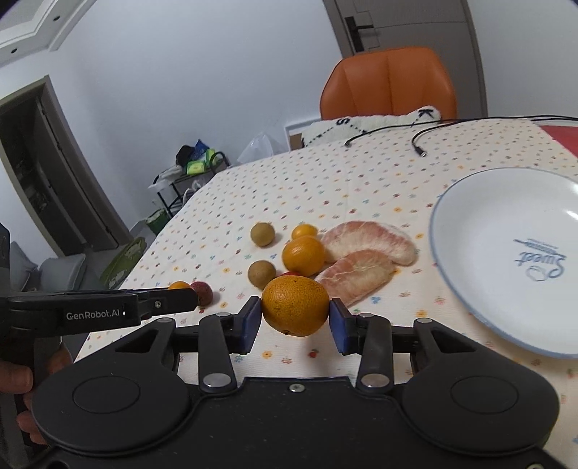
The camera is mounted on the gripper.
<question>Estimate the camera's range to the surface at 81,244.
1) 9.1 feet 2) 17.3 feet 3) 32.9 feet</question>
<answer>1</answer>
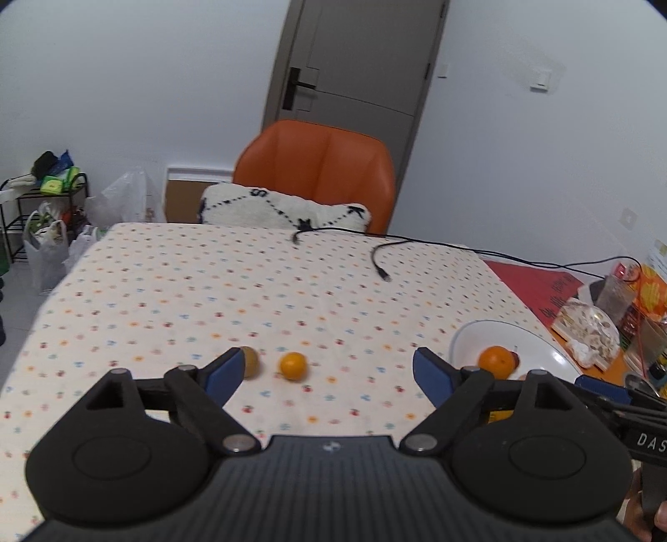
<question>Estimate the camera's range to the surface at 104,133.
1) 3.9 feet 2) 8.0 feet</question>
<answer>1</answer>
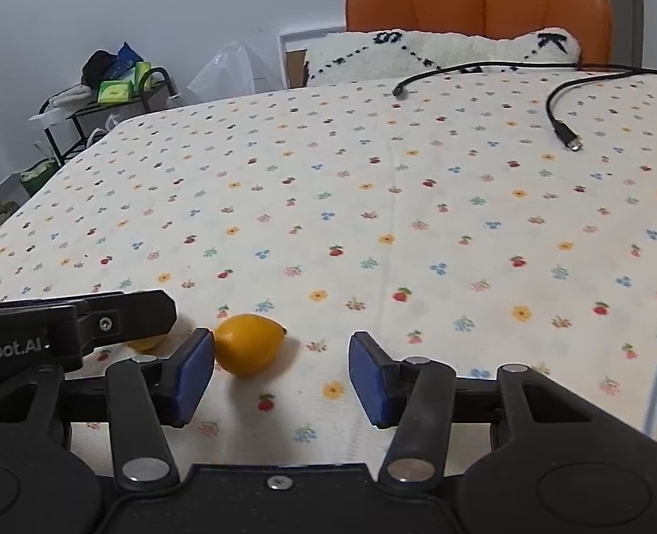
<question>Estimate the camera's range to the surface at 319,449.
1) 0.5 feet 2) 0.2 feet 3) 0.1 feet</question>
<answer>1</answer>
